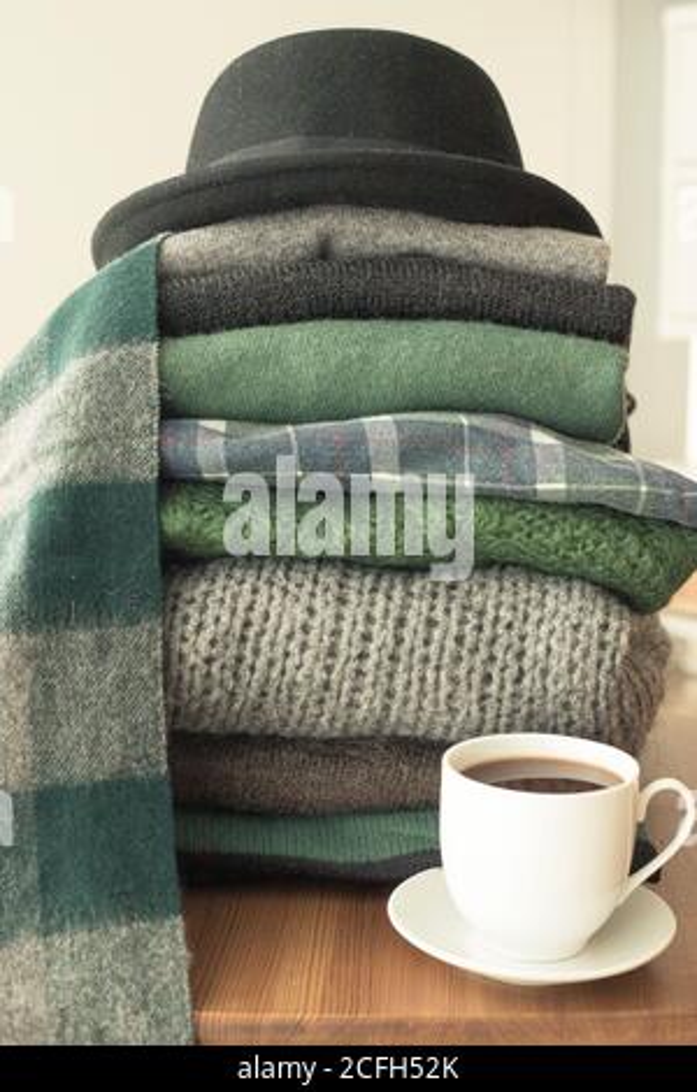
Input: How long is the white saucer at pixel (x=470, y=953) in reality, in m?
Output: 0.130
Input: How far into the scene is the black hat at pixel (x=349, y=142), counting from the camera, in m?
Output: 1.029
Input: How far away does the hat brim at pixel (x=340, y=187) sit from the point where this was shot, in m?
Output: 0.962
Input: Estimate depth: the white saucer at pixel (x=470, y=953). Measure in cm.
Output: 83.2
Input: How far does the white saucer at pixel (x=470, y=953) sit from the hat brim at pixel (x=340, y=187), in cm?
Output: 40.6
